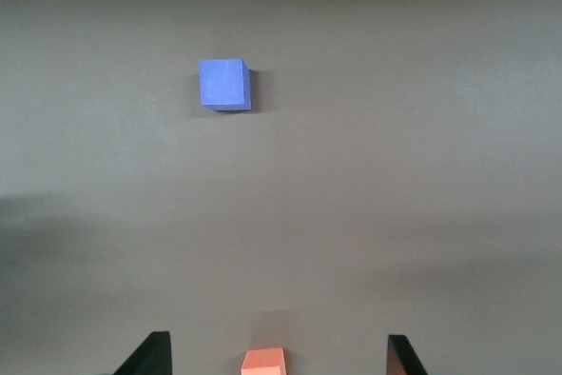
[request] Need to align with the orange block at pixel [262, 369]: what's my horizontal and vertical correction? Reply in plain English.
[reply] Go 53 millimetres to the left and 235 millimetres down.
[request] What's the planar correction from the current tool axis to the sky-blue block at pixel [222, 77]? Reply in plain English.
[reply] It needs 99 millimetres to the left and 195 millimetres up.
[request] Is the sky-blue block at pixel [222, 77] beyond where the jaws end up after a 180 millimetres advance along their pointing direction? True or false?
[reply] True.
[request] I need the approach-axis distance from the fingertips to the orange block at pixel [262, 369]. Reply in plain English.
[reply] Roughly 375 millimetres ahead of the tips.
